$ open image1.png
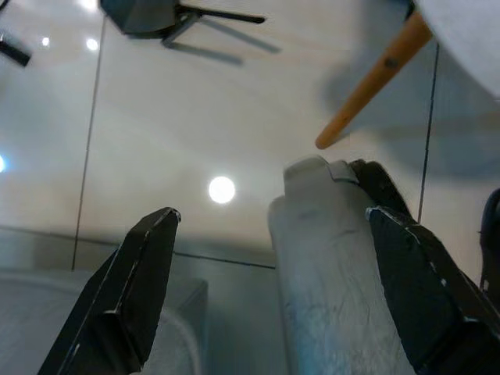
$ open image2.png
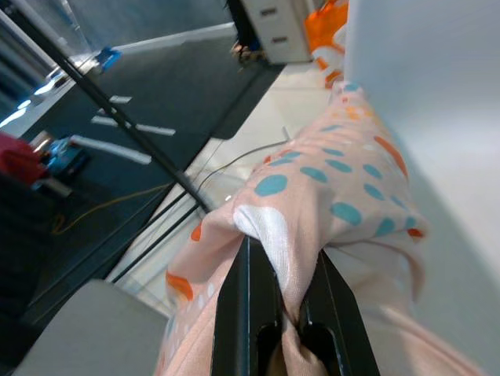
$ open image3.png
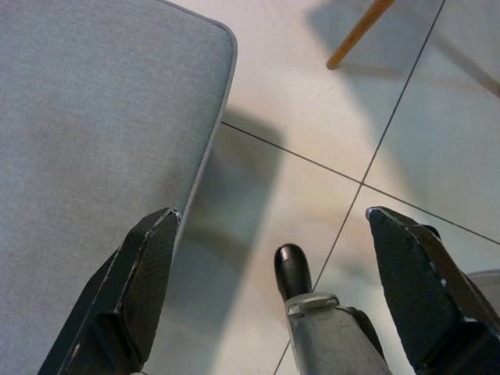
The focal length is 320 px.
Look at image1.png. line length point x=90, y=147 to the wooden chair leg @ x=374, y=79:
21.3 inches
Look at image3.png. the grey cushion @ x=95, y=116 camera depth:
12.3 inches
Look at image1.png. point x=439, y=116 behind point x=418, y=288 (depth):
18.6 inches
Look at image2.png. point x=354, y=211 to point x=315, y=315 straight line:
2.4 inches
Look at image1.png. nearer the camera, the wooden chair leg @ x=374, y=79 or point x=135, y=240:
Point x=135, y=240
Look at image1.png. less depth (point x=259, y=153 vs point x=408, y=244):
Point x=408, y=244
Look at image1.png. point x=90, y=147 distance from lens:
24.8 inches
